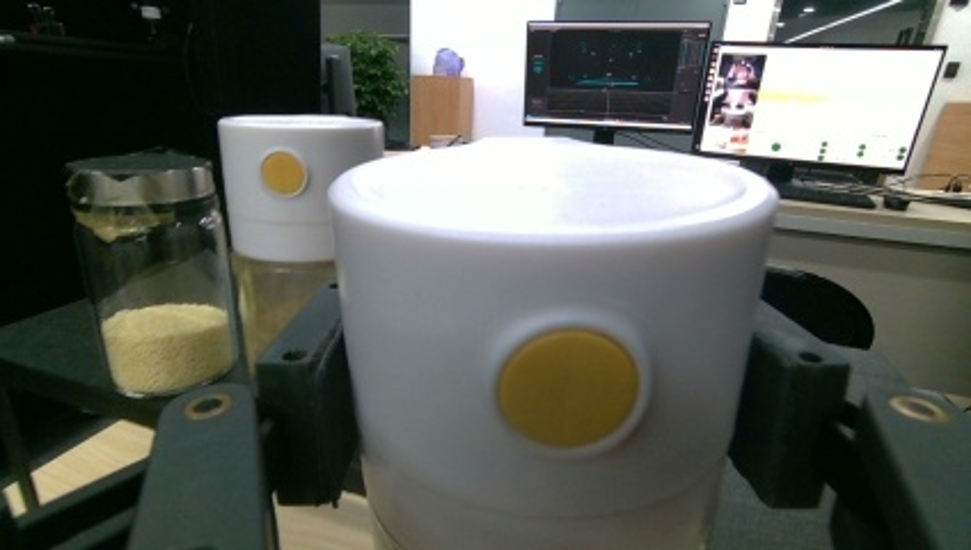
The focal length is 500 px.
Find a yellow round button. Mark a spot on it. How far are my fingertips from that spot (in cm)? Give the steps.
Where the fingertips would meet: pixel (523, 301), depth: about 11.2 cm
Yellow round button: pixel (280, 168), depth: about 16.6 cm
Forward = object depth - fingertip depth = 16.6 - 11.2 = 5.4 cm
Right of the fingertips: about -7.7 cm
Down from the fingertips: about -4.1 cm
Distance = sqrt(forward^2 + right^2 + down^2) = sqrt(5.4^2 + (-7.7)^2 + (-4.1)^2) = 10.3 cm
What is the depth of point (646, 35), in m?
1.622
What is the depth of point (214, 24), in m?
1.331
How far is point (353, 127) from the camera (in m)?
0.175
